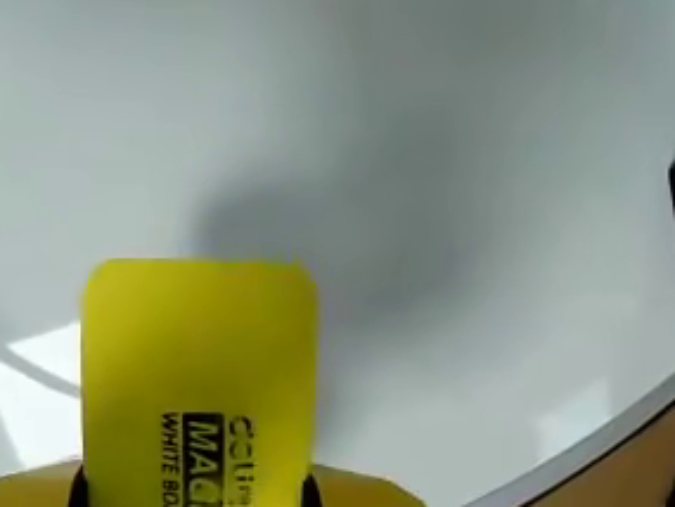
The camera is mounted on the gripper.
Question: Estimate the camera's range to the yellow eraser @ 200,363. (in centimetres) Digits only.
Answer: 9

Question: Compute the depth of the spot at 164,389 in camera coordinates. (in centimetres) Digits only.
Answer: 9

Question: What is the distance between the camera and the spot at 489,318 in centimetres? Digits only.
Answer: 21

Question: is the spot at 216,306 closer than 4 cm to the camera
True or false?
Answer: False

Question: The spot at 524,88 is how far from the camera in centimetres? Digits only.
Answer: 21

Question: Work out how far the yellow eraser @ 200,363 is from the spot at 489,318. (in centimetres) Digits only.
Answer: 15

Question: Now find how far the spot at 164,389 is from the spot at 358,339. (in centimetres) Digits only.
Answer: 11

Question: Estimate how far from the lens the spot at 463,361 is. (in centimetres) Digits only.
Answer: 21

